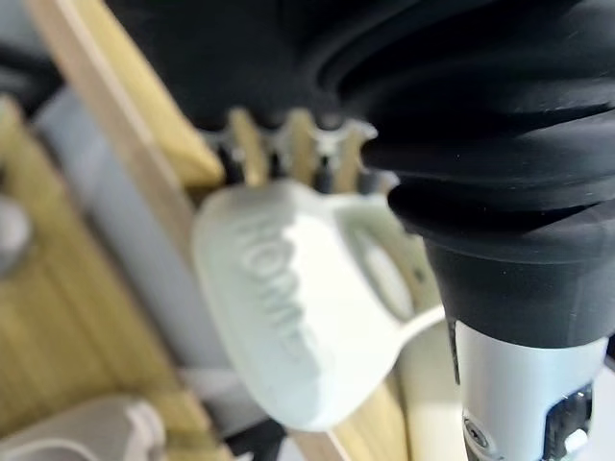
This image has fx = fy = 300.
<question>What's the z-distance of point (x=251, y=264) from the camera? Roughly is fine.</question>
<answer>Its depth is about 15 centimeters.</answer>
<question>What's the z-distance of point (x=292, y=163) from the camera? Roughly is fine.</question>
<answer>Its depth is about 19 centimeters.</answer>
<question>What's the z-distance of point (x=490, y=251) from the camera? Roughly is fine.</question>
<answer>Its depth is about 7 centimeters.</answer>
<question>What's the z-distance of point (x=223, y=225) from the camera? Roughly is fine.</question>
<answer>Its depth is about 15 centimeters.</answer>
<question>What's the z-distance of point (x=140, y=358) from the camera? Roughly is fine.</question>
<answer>Its depth is about 38 centimeters.</answer>
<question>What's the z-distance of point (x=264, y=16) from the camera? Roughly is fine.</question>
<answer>Its depth is about 7 centimeters.</answer>
